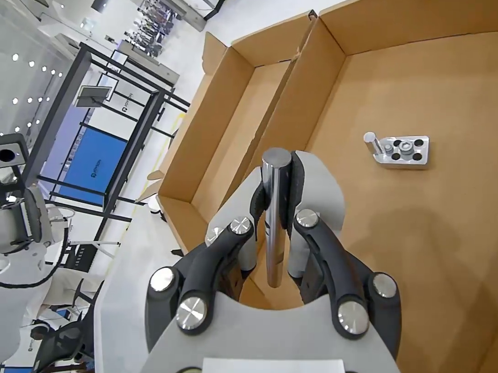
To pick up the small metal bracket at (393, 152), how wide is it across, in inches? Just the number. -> 1.0
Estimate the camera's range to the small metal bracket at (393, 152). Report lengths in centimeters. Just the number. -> 17.5
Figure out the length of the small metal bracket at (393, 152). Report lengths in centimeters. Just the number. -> 4.5
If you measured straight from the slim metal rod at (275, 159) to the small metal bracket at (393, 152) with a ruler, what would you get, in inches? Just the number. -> 4.8
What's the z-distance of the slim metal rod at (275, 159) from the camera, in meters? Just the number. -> 0.102
